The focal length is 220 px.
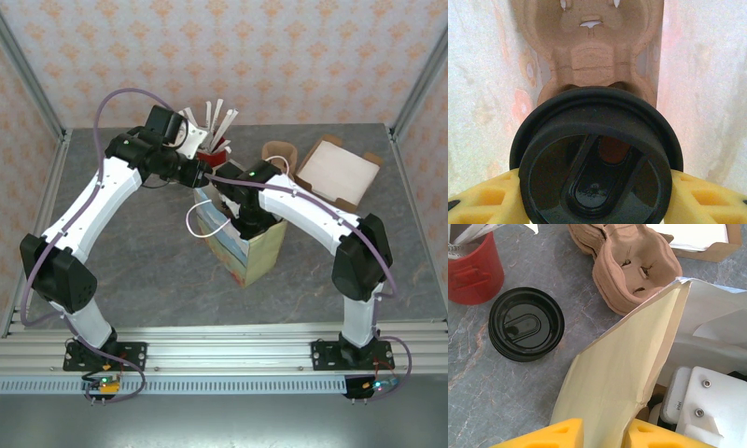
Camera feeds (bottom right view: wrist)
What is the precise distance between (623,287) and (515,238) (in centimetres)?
20.3

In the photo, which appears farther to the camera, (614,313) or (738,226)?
(738,226)

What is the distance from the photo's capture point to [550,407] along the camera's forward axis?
315 mm

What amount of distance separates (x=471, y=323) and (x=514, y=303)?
0.262ft

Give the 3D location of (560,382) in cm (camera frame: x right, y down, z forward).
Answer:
(-5.5, 6.8, 32.6)

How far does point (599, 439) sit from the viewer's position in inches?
3.75

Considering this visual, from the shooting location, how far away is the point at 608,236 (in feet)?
0.973

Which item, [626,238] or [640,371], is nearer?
[640,371]

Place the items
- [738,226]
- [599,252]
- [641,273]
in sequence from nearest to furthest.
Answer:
[599,252], [641,273], [738,226]

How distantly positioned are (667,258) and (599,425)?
0.276 meters

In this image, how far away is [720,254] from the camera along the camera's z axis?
0.432 meters

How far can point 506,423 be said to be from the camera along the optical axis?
29.5cm

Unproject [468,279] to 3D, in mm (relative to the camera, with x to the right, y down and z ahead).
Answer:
(-142, -62, 248)

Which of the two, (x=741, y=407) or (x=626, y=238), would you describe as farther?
(x=626, y=238)

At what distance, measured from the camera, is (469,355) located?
30.3 centimetres

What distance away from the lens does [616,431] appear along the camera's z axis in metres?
0.081

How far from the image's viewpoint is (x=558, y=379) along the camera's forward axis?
1.071ft

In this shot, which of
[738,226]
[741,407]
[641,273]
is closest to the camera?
[741,407]

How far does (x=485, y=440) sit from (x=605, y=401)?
0.253 m

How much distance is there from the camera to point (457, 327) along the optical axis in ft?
1.007

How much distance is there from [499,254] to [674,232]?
0.300m

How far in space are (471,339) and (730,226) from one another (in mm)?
505

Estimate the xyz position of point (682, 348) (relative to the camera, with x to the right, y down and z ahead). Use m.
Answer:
(0.075, 0.011, 0.195)
